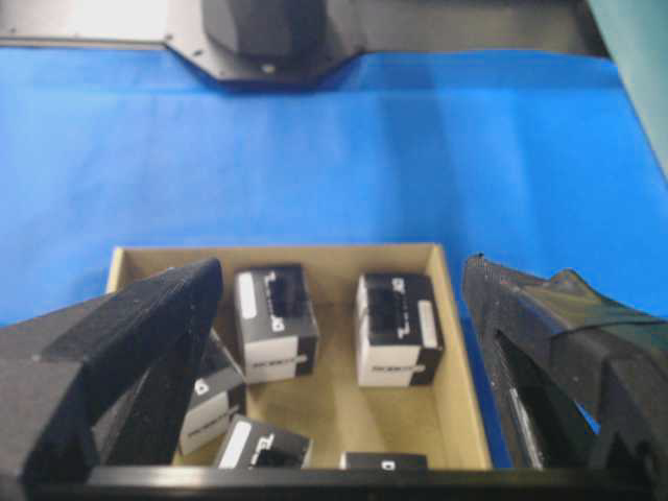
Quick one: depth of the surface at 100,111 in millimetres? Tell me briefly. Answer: It's roughly 620 mm from the lens.
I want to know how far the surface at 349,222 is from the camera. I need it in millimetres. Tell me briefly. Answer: Maybe 559 mm.
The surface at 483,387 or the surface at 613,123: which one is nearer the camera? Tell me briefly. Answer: The surface at 483,387 is closer.
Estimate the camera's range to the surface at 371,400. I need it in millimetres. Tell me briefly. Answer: Looks like 466 mm.
